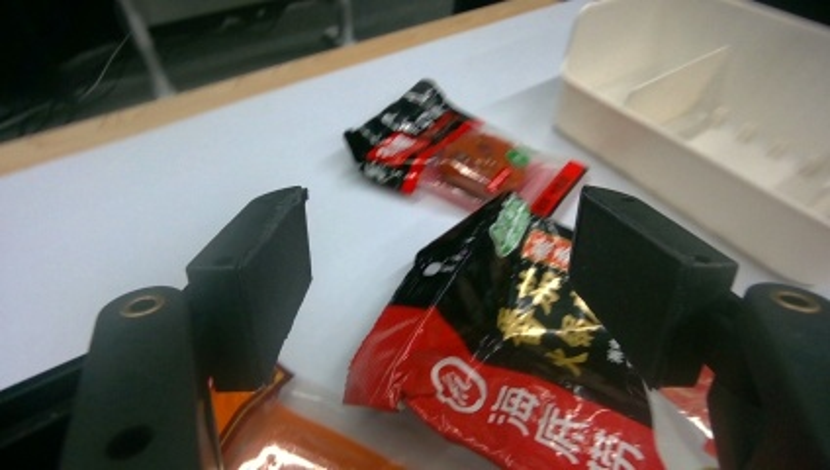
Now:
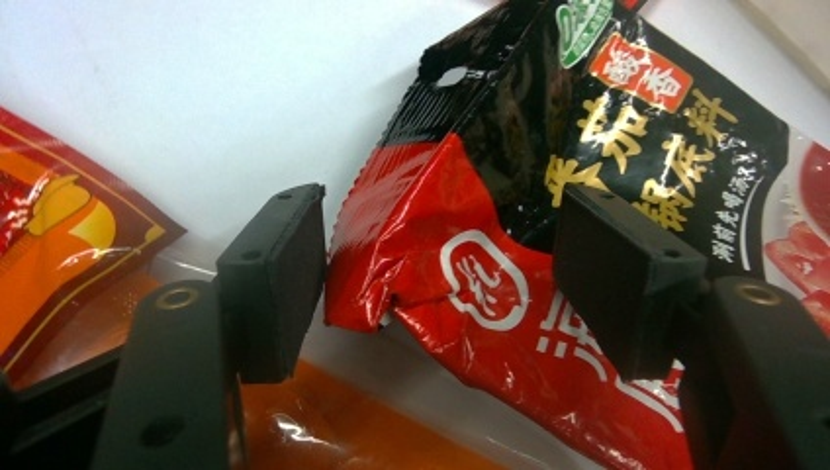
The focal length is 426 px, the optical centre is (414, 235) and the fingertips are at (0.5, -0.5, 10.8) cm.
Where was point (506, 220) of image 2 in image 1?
[472, 350]
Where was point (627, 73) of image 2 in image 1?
[545, 252]
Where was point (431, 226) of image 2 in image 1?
[425, 357]
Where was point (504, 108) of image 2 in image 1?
[463, 287]
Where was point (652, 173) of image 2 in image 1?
[567, 311]
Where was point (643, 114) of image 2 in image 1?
[557, 275]
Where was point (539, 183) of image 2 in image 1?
[492, 327]
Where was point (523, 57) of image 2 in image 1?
[472, 257]
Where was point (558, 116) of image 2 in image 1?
[501, 286]
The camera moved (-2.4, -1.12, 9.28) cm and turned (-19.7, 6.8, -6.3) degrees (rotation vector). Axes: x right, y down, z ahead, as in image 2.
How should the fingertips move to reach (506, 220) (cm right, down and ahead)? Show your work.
Same point in image 1: (472, 350)
Lens distortion: small
Corrected for the turn = (472, 350) rotated by (19.7, -6.8, 6.3) degrees = (415, 203)
Parallax in x = 415 − 506 = -91 px
Pixels from centre = 415 − 414 = 1 px
Depth = (focal length × move right − pixels from centre × move ahead) / parallax = (426 × (-2.4) − 1 × 9.28) / (-91) = (-1022.4 − 9.28) / (-91) = -1031.68 / (-91) = 11.3 cm
Right of the camera = (x − centre x) × depth / focal length = (506 − 414) × 11.3 / 426 = 2.4 cm
Down from the camera = (y − centre y) × depth / focal length = (220 − 235) × 11.3 / 426 = -0.4 cm
Offset = (right, down, depth) − fingertips = (2.4, -0.4, 11.3) − (0.5, -0.5, 10.8) = (1.9, 0.1, 0.5) cm
Between the fingers? yes
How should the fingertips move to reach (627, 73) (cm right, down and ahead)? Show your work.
Same point in image 1: (545, 252)
Lens distortion: small
Corrected for the turn = (545, 252) rotated by (19.7, -6.8, 6.3) degrees = (501, 115)
Parallax in x = 501 − 627 = -126 px
Pixels from centre = 501 − 414 = 87 px
Depth = (focal length × move right − pixels from centre × move ahead) / parallax = (426 × (-2.4) − 87 × 9.28) / (-126) = (-1022.4 − 807.36) / (-126) = -1829.76 / (-126) = 14.5 cm
Right of the camera = (x − centre x) × depth / focal length = (627 − 414) × 14.5 / 426 = 7.2 cm
Down from the camera = (y − centre y) × depth / focal length = (73 − 235) × 14.5 / 426 = -5.5 cm
Offset = (right, down, depth) − fingertips = (7.2, -5.5, 14.5) − (0.5, -0.5, 10.8) = (6.7, -5.0, 3.7) cm
Between the fingers? no
